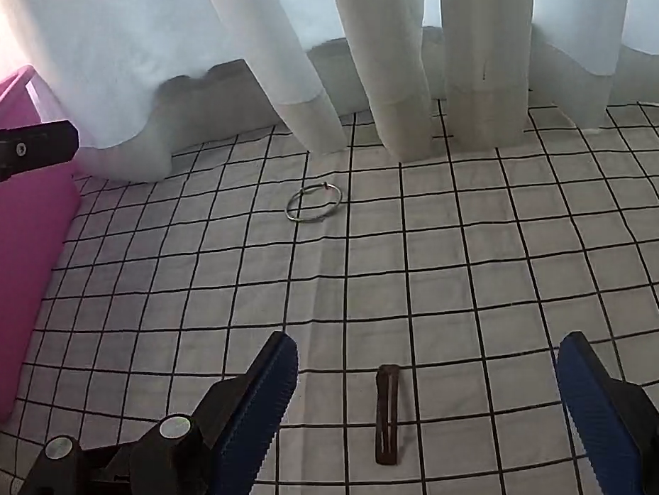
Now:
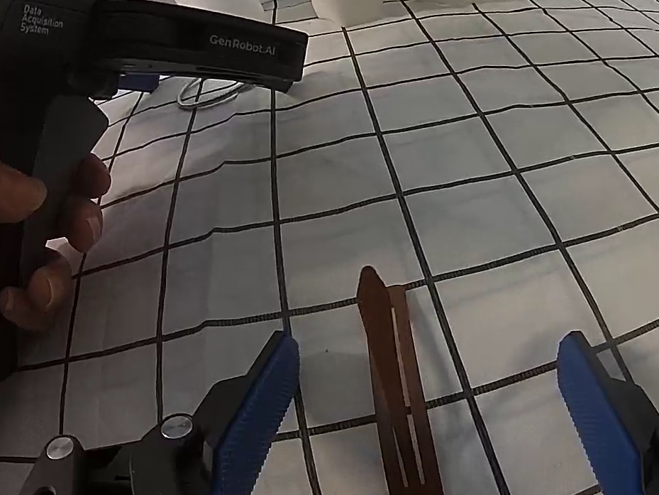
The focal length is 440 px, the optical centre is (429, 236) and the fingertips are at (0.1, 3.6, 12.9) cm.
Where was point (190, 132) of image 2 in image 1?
[295, 242]
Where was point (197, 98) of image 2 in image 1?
[298, 211]
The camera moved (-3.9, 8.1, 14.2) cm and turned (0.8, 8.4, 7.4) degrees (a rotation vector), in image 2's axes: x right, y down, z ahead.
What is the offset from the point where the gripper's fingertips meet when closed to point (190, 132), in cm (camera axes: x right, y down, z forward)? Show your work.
In image 1: (295, 242)
Lens distortion: too large to triangulate
Estimated depth ≈ 19.4 cm
Right of the camera ≈ -12.1 cm
Down from the camera ≈ -5.2 cm
Offset = (right, down, depth) − fingertips = (-12.1, -5.2, 19.4) − (0.1, 3.6, 12.9) = (-12.2, -8.8, 6.5) cm
Between the fingers? no
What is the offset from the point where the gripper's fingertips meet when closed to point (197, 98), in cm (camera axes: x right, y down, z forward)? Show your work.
In image 1: (298, 211)
Lens distortion: too large to triangulate
Estimated depth ≈ 21.6 cm
Right of the camera ≈ -13.2 cm
Down from the camera ≈ -7.8 cm
Offset = (right, down, depth) − fingertips = (-13.2, -7.8, 21.6) − (0.1, 3.6, 12.9) = (-13.3, -11.4, 8.7) cm
Between the fingers? no
